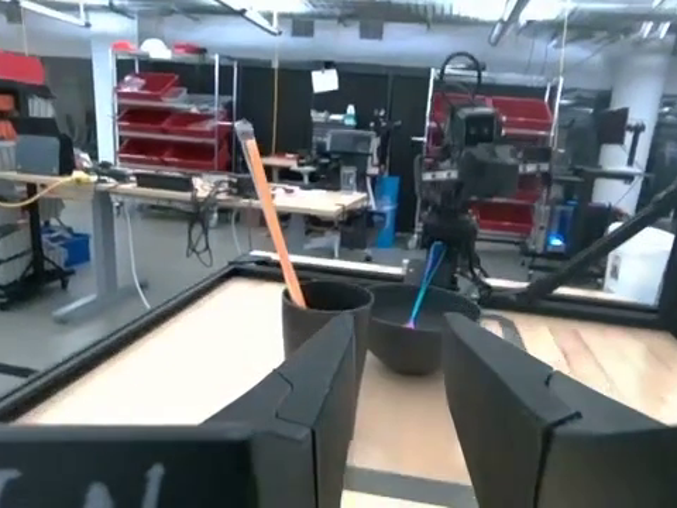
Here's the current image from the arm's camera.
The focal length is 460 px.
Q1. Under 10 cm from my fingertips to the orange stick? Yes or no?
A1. No.

